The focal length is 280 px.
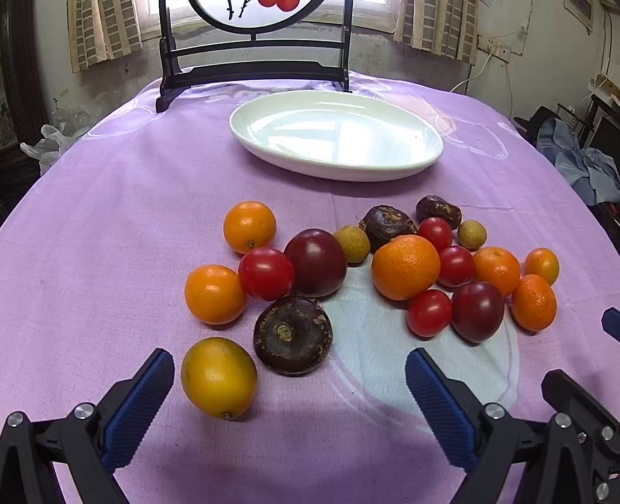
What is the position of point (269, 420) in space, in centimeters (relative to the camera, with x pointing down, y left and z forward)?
(8.6, 1.9, 12.6)

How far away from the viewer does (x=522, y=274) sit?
0.691 ft

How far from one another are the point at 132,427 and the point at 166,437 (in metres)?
0.067

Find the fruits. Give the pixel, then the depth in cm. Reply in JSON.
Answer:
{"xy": [405, 267], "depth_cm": 16.0}

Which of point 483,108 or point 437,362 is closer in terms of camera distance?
point 437,362

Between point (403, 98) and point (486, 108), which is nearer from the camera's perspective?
point (403, 98)

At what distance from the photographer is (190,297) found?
0.480ft

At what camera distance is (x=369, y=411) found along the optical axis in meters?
0.131

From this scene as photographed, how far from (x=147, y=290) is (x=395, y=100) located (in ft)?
1.688

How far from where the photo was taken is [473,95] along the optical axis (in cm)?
97.3

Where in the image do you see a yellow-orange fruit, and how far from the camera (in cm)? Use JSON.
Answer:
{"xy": [218, 378], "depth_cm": 10.8}

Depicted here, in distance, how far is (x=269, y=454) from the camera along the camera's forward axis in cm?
11.3

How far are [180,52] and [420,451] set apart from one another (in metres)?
0.648

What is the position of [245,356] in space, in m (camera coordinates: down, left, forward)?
(0.049, 0.030, 0.124)

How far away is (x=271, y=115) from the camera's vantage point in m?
0.356

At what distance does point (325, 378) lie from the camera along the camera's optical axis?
0.472ft

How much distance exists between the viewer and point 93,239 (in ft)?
0.651

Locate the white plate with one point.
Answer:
(427, 152)

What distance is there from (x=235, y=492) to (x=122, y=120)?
527mm

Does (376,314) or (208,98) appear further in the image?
(208,98)
